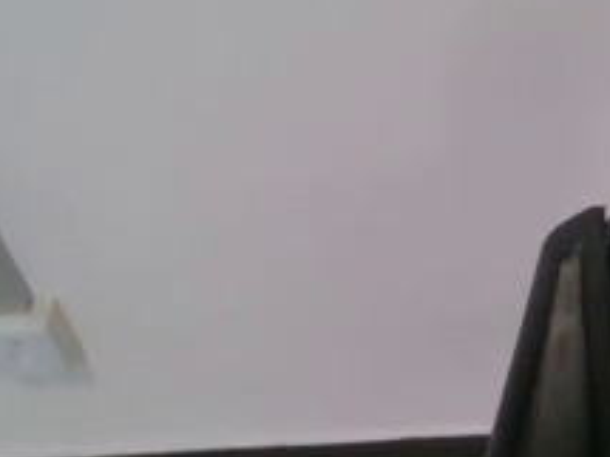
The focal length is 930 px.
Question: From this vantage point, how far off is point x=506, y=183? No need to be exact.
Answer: 75 centimeters

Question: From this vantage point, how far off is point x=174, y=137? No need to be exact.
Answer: 76 centimeters

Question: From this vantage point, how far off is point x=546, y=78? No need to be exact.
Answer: 68 centimeters

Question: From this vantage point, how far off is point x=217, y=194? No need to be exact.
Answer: 79 centimeters

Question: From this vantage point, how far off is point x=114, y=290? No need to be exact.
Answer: 88 centimeters

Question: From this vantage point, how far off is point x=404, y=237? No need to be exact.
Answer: 80 centimeters

